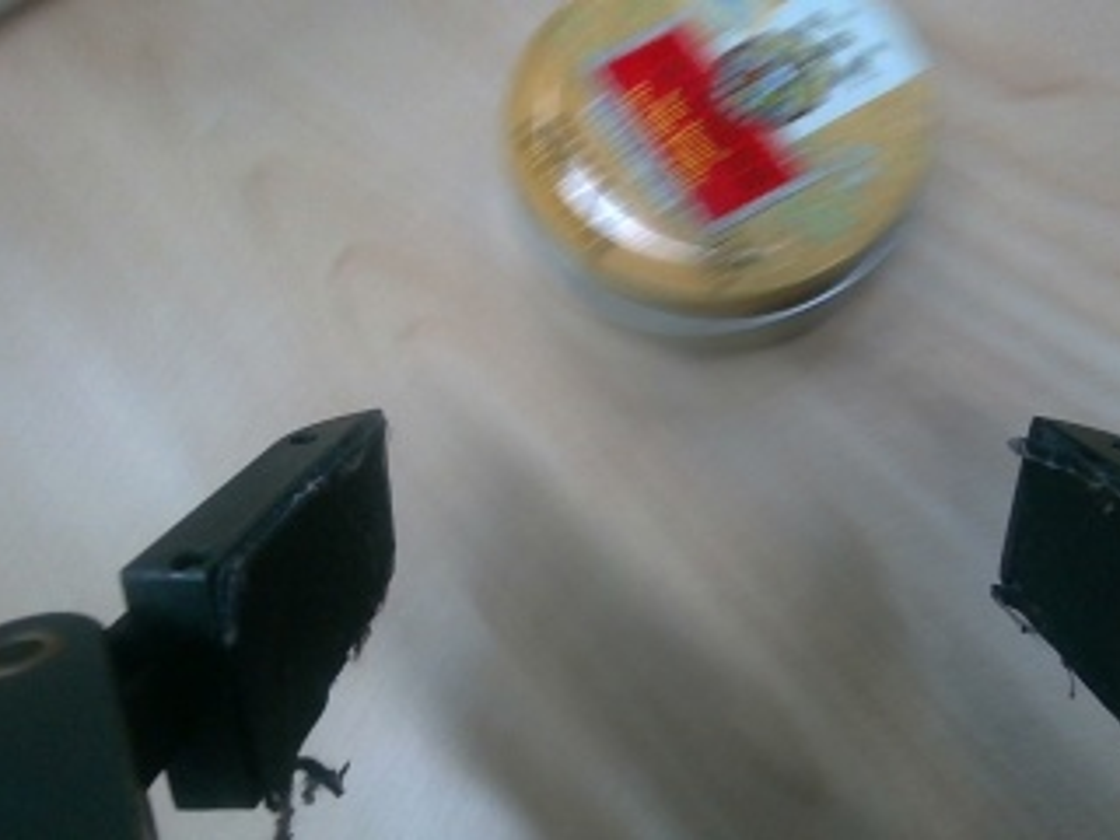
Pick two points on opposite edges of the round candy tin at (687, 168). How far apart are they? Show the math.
Real size ~ 6.6 cm
Edges: (512, 168), (925, 168)
Size in the image = 925 - 512 = 413 px
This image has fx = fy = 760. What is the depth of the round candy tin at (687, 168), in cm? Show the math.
Depth = focal length * real size / size in the image = 760 * 6.6 / 413 = 12.1 cm
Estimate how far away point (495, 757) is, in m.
0.12
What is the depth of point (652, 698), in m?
0.12
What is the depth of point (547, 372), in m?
0.14
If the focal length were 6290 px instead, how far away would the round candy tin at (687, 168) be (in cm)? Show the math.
Depth = focal length * real size / size in the image = 6290 * 6.6 / 413 = 100.5 cm
